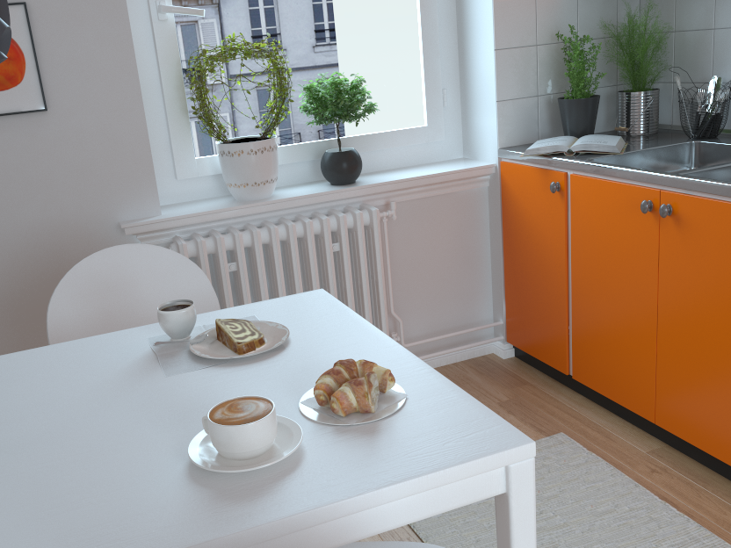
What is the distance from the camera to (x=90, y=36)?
243cm

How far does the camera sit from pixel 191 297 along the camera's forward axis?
2.02 m

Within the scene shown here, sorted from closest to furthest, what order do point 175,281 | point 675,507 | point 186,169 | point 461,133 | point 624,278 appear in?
point 175,281, point 675,507, point 624,278, point 186,169, point 461,133

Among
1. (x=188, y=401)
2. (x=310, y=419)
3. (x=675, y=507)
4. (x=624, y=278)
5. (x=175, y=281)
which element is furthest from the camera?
(x=624, y=278)

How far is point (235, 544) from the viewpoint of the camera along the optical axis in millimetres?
901

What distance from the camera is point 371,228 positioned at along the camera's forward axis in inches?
112

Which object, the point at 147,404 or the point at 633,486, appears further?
the point at 633,486

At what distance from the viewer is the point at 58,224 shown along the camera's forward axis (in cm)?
251

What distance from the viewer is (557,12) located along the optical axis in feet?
9.72

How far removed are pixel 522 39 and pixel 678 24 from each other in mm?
586

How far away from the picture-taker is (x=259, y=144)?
8.71 ft

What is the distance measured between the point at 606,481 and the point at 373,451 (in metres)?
1.47

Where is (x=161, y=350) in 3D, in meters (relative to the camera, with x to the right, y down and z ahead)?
(-0.39, 0.15, 1.48)

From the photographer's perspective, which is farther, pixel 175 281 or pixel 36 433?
pixel 175 281

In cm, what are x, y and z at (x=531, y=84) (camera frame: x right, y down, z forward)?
(63, -72, 299)

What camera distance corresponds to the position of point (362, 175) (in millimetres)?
3056

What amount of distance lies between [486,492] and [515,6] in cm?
228

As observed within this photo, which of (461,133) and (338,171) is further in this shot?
(461,133)

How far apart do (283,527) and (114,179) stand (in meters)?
1.89

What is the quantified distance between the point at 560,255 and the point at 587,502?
0.90 metres

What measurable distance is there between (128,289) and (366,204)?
114 centimetres

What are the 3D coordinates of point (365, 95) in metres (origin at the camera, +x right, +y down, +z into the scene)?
(0.00, -0.69, 3.01)

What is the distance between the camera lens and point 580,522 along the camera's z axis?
83.4 inches
